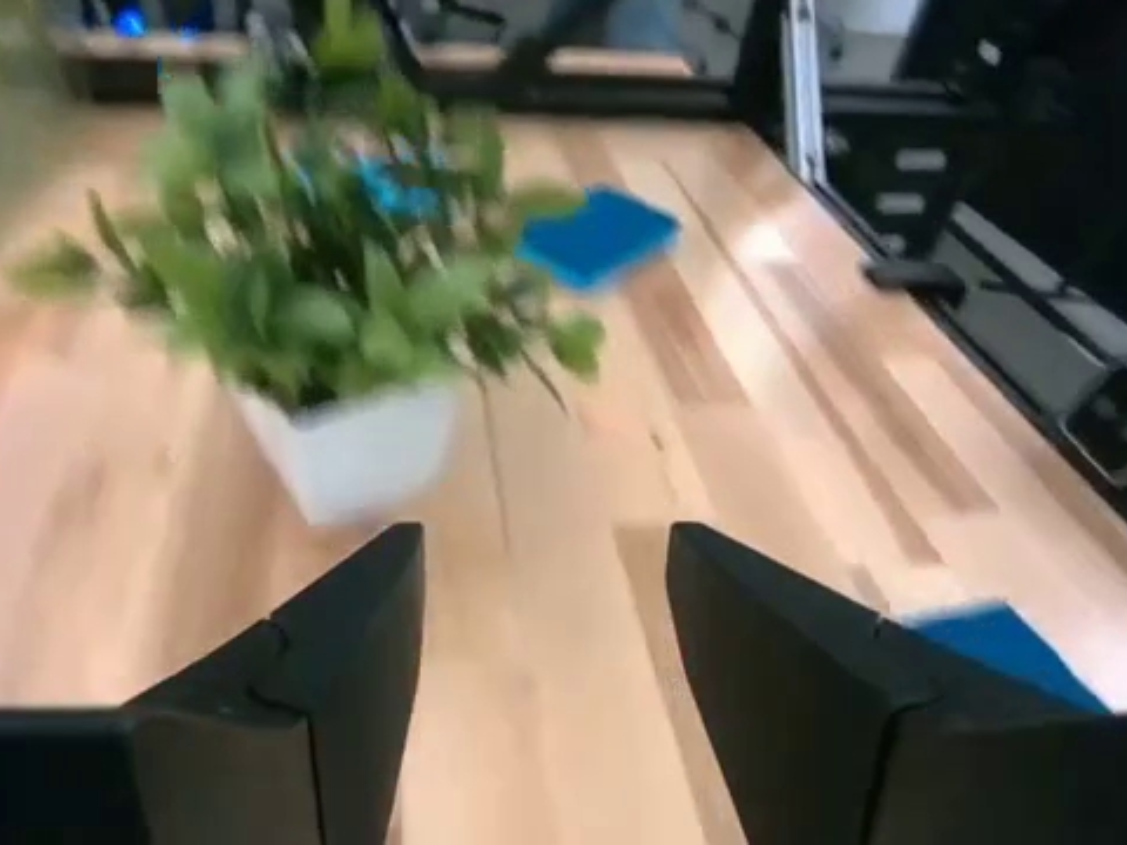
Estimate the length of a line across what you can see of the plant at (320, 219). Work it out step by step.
Actual span: about 13.4 cm
Opposite edges: (165, 91), (506, 372)
Span in pixels = sqrt((506 - 165)^2 + (372 - 91)^2) = 442 px
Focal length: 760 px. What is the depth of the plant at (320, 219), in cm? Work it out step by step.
Distance from the camera = focal length * actual span / span in pixels = 760 * 13.4 / 442 = 23.0 cm
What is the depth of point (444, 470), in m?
0.321
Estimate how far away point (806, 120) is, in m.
0.581
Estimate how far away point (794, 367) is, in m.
0.394
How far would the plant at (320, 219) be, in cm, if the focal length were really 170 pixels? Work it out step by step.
Distance from the camera = focal length * actual span / span in pixels = 170 * 13.4 / 442 = 5.2 cm
